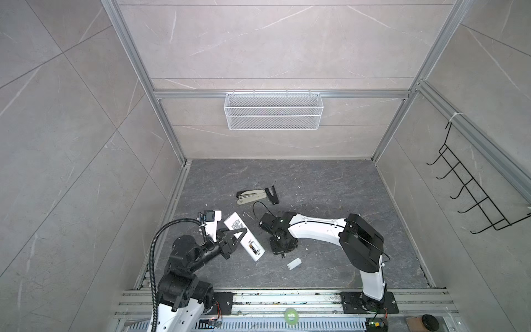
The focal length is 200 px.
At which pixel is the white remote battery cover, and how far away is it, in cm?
(295, 263), 84.7 cm
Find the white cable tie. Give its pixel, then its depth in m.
(455, 113), 0.709 m
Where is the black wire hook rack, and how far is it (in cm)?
(496, 220), 60.0 cm
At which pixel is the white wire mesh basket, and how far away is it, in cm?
(241, 114), 89.8 cm
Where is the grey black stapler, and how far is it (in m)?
(244, 196), 1.036 m
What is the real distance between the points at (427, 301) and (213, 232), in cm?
84.0
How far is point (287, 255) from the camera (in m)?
0.867
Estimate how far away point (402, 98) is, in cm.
95.0
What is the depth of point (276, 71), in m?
0.868
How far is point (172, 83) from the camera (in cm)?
91.3
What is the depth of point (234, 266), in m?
0.838
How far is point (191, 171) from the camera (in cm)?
117.5
